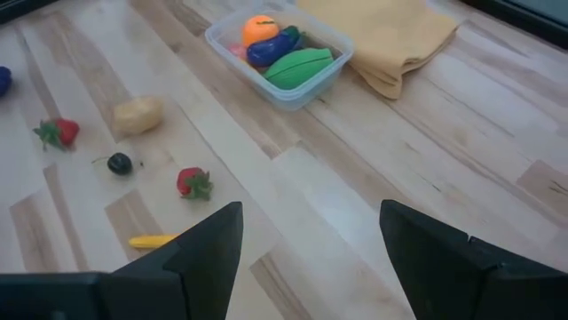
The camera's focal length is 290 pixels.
Compared to 3 in, is the red strawberry at pixel (193,185) wider? (yes/no)

no

